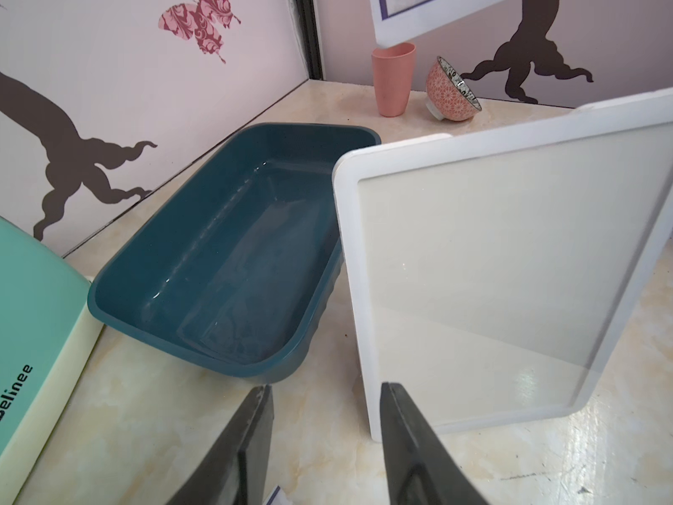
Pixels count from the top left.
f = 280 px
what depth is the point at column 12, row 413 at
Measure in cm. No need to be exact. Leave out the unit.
23

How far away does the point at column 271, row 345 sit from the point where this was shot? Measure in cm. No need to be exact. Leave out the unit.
30

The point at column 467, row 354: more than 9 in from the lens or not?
Nope

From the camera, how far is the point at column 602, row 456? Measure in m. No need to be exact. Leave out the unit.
0.22

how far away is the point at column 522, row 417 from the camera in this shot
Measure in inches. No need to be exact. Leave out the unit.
9

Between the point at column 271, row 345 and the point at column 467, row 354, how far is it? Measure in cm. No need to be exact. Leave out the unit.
19

